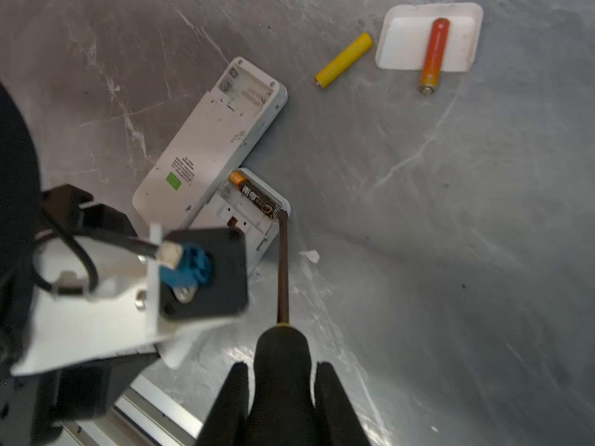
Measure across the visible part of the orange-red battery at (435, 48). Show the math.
Actual span ≈ 4.6 cm
Edges: (426, 94), (442, 18)
Span in pixels = sqrt((442 - 426)^2 + (94 - 18)^2) = 78 px
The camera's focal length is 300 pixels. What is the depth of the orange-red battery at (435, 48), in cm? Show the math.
Distance from the camera = focal length * actual span / span in pixels = 300 * 4.6 / 78 = 17.7 cm
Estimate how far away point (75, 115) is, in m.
0.314
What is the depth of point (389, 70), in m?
0.201
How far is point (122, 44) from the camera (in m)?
0.309
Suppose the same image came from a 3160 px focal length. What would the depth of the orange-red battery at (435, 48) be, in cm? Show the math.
Distance from the camera = focal length * actual span / span in pixels = 3160 * 4.6 / 78 = 186.4 cm
